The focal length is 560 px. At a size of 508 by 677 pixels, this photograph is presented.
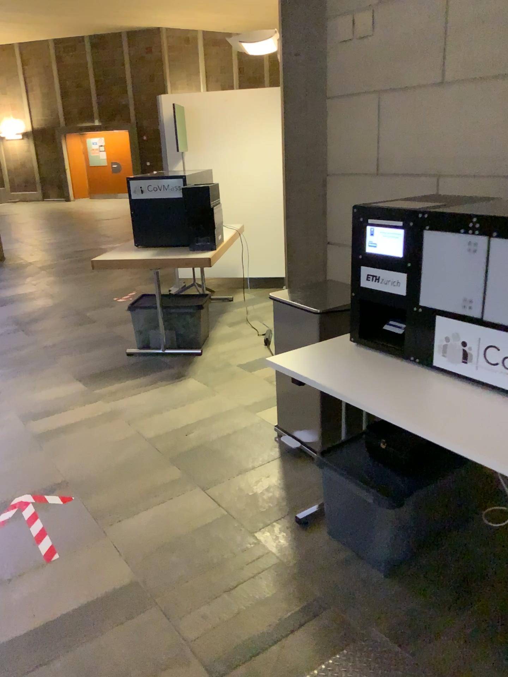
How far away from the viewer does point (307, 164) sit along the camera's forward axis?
321 cm

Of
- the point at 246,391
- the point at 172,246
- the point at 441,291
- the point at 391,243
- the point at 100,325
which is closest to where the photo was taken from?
the point at 441,291

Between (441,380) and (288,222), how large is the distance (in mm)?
1860

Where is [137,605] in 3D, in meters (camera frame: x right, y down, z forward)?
(-0.38, 0.92, 1.88)

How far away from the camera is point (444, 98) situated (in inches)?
98.5

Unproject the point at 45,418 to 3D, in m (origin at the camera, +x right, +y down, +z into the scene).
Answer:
(-1.19, 0.50, 3.22)

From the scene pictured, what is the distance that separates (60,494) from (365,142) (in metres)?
2.27

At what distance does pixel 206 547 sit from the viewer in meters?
2.13

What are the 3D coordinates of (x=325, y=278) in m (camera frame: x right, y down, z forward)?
(0.44, -0.32, 3.42)

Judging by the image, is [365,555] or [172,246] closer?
[365,555]

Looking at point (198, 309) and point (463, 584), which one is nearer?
point (463, 584)

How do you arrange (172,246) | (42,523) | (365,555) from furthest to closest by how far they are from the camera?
(172,246)
(42,523)
(365,555)

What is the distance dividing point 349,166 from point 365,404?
1802mm

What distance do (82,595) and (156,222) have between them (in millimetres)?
2840

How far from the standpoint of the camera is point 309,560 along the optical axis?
2.04 m

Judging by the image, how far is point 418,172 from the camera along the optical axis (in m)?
2.70

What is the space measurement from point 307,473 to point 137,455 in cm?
85

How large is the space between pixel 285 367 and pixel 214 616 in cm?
84

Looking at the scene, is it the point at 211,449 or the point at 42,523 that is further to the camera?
the point at 211,449

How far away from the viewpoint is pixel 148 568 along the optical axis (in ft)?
6.69

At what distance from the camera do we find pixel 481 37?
232cm

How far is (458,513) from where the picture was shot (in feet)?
7.17

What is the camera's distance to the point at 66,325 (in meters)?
4.86
